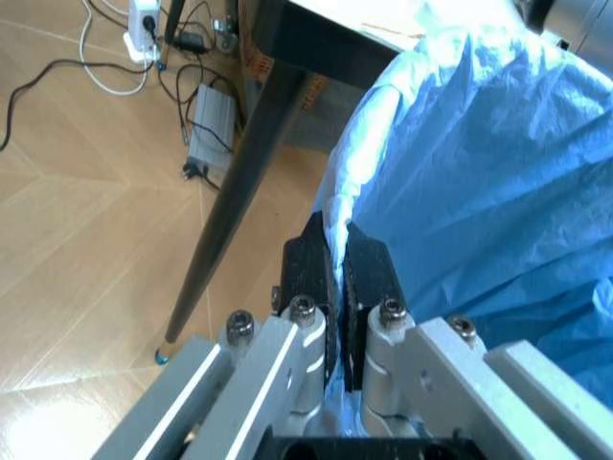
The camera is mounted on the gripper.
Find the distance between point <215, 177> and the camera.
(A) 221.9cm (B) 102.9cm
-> B
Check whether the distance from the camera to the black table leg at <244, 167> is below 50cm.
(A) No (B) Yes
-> B
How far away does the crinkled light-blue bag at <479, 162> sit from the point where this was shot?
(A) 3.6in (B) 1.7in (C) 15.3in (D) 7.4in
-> D
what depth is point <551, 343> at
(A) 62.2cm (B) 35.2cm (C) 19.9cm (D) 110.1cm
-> C
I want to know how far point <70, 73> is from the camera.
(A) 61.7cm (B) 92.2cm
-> B
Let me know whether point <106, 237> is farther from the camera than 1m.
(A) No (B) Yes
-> A
